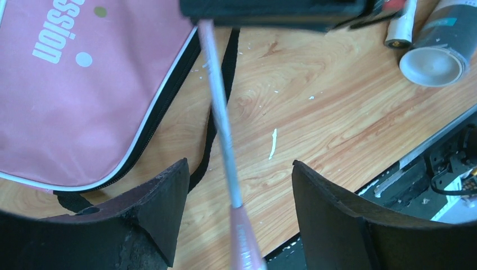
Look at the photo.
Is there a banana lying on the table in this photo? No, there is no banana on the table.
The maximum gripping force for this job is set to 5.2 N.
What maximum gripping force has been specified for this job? The maximum gripping force specified for this job is 5.2 N.
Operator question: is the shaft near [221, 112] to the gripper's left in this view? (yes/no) yes
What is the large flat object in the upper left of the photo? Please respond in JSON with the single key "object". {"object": "pink fabric case or bag with black edging"}
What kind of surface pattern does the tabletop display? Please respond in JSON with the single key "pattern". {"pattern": "wood grain"}
